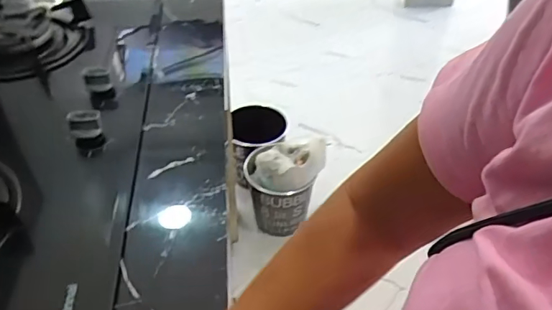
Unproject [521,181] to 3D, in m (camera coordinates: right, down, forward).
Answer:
(0.101, 0.011, 0.200)

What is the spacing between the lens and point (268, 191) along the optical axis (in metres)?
1.397

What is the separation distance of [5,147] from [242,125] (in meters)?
0.694

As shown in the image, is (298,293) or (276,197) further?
(276,197)

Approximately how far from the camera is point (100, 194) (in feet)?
4.331

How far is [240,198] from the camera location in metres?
1.703

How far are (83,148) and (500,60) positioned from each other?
0.556 metres

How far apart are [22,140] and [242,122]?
67.3 cm

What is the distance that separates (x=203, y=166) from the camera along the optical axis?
64.7 centimetres

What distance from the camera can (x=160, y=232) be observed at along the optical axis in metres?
0.564

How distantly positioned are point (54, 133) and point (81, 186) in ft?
0.746

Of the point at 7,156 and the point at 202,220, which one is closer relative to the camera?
the point at 202,220

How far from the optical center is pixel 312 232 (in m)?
0.377

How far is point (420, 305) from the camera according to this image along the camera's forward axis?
0.229 metres

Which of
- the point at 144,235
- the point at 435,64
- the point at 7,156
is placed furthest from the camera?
the point at 435,64

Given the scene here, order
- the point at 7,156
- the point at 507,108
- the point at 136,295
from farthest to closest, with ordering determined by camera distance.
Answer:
1. the point at 7,156
2. the point at 136,295
3. the point at 507,108

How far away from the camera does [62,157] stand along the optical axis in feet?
3.819

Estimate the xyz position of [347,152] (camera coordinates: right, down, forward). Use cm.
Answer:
(26.3, -0.9, 179.0)

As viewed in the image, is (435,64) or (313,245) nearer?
(313,245)

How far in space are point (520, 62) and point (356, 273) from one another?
0.200 meters

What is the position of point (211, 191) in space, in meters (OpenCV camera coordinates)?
(-0.080, 0.045, 0.606)

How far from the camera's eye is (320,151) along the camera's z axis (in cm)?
142.1

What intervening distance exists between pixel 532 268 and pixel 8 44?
84.8 centimetres
